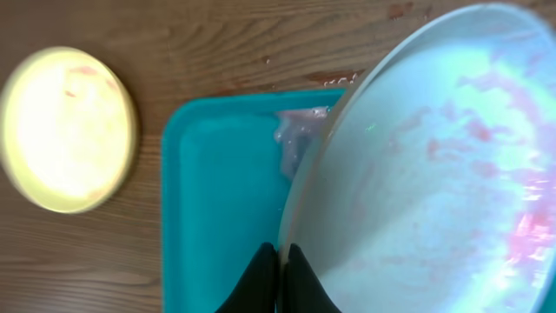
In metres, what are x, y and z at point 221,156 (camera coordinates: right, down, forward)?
(-0.060, -0.001, 0.297)

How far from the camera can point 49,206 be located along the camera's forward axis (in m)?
0.334

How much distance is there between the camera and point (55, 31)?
1.163 ft

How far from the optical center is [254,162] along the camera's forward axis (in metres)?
0.289

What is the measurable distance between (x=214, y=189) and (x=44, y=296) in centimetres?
27.3

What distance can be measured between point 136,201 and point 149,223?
0.030m

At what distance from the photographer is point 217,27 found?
30.3 centimetres

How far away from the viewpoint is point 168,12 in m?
0.317

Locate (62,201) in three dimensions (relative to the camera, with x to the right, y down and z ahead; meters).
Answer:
(-0.263, 0.053, 0.337)

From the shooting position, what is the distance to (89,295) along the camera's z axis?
33.7 cm

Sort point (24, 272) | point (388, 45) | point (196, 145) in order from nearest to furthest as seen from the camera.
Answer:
point (388, 45)
point (196, 145)
point (24, 272)

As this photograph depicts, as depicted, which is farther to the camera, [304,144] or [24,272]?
[24,272]

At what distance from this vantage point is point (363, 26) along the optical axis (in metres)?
0.268

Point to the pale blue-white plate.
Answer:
(417, 183)

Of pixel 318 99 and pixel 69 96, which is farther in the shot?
pixel 69 96

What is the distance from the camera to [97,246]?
335 mm

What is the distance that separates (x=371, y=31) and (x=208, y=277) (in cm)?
29.9

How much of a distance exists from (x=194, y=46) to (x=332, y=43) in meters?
0.150
